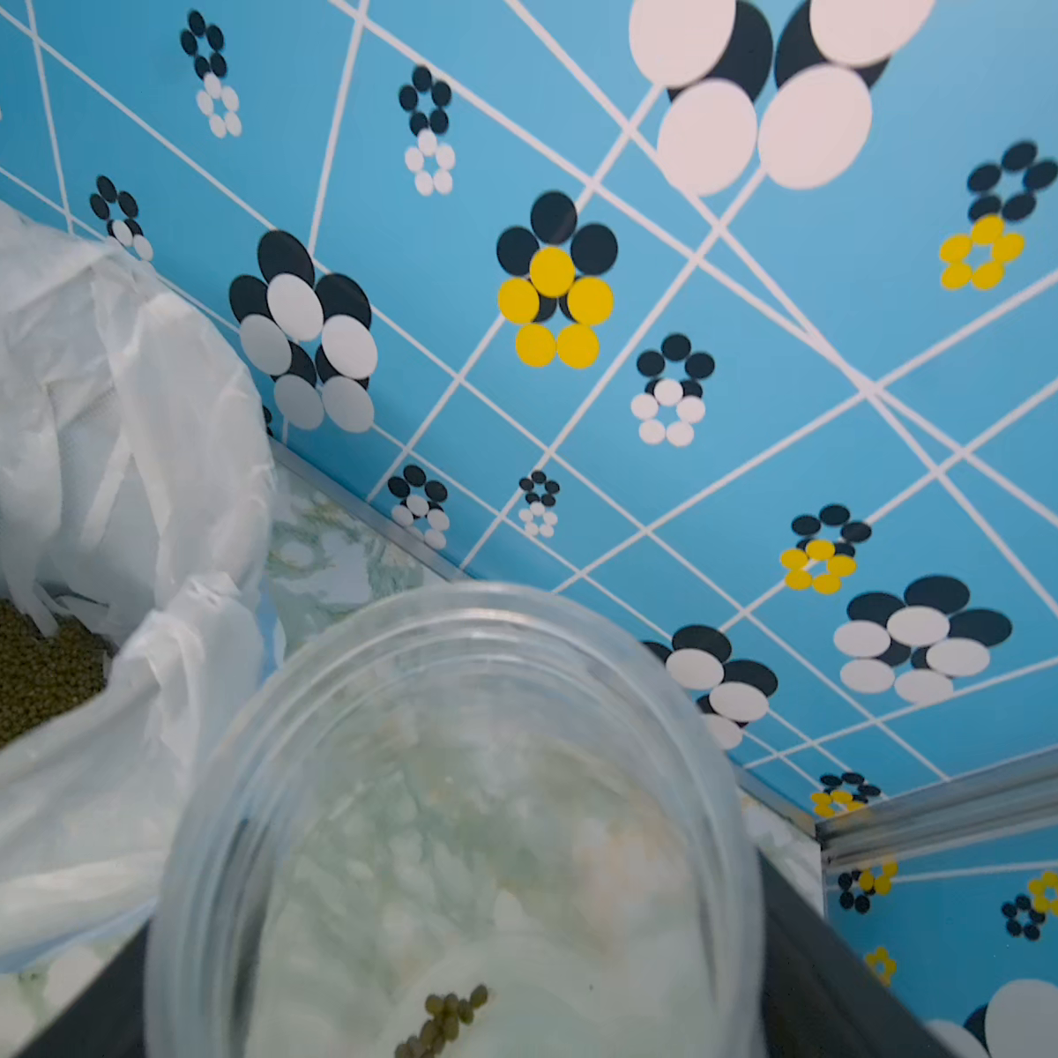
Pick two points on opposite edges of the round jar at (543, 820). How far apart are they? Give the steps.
Physical size ≈ 7.8 cm
Opposite edges: (182, 820), (743, 820)
Size in the image = 743 − 182 = 561 px
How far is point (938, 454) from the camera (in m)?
0.408
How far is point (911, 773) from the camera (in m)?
0.594
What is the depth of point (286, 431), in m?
0.612
